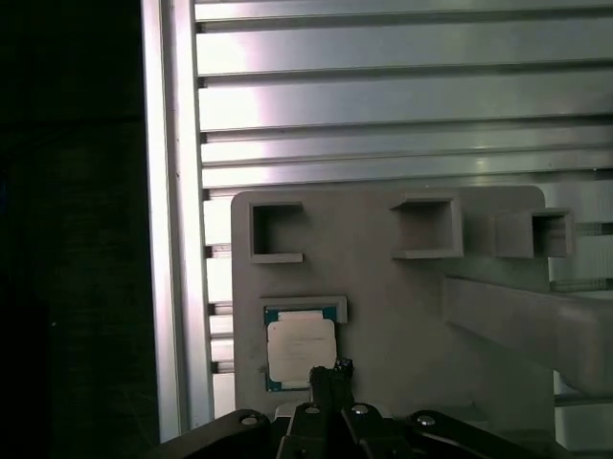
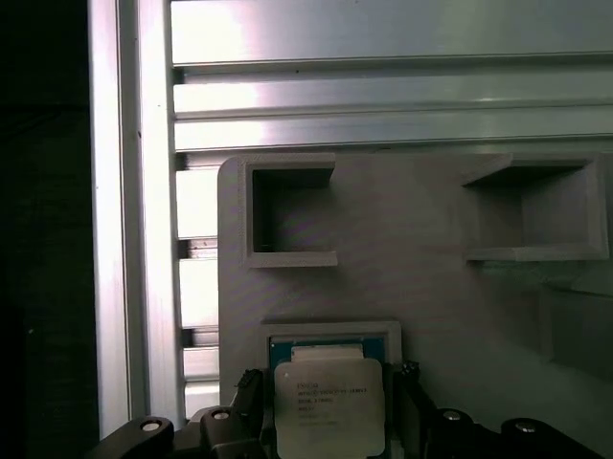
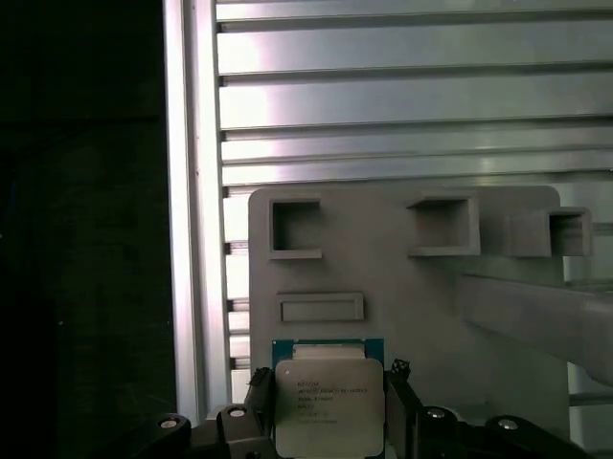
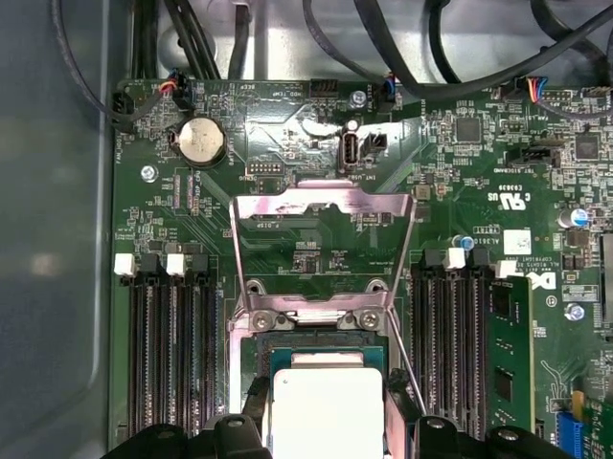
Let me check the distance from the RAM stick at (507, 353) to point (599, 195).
roughly 9.2 cm
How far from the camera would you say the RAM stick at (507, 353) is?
roughly 15.4 cm
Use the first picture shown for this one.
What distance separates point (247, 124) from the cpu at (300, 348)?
roughly 15.6 cm
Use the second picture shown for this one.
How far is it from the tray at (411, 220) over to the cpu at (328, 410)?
roughly 8.6 cm
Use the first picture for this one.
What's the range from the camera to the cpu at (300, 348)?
roughly 24.0 cm
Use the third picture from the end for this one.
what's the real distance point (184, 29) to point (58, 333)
roughly 105.5 cm
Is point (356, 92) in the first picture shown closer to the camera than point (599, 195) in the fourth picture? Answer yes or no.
no
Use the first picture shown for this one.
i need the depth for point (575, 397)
roughly 26.6 cm
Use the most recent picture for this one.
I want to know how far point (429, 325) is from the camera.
roughly 17.0 cm
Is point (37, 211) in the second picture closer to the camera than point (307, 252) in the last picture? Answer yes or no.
no
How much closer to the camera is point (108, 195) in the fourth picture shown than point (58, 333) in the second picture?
81.0 cm
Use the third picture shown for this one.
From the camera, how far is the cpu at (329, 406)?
roughly 14.6 cm
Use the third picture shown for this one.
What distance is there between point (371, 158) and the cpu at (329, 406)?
roughly 17.8 cm
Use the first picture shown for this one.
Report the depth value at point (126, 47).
roughly 109.4 cm
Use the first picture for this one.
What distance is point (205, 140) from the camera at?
roughly 26.8 cm
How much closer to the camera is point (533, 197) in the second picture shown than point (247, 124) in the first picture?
10.7 cm
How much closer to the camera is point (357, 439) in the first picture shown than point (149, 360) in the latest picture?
6.8 cm
